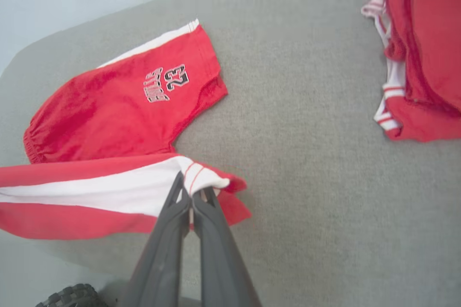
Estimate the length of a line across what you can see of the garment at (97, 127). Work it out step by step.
Real size ≈ 29.6 cm
Opposite edges: (29, 160), (220, 68)
Apparent size = sqrt((220 - 29)^2 + (160 - 68)^2) = 212 px
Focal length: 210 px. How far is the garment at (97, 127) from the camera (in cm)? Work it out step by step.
Depth = focal length * real size / apparent size = 210 * 29.6 / 212 = 29.3 cm
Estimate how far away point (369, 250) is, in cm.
17.3
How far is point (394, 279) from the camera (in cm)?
16.1
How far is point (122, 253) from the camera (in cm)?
25.5
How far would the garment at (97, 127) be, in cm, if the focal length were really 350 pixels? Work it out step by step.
Depth = focal length * real size / apparent size = 350 * 29.6 / 212 = 48.9 cm
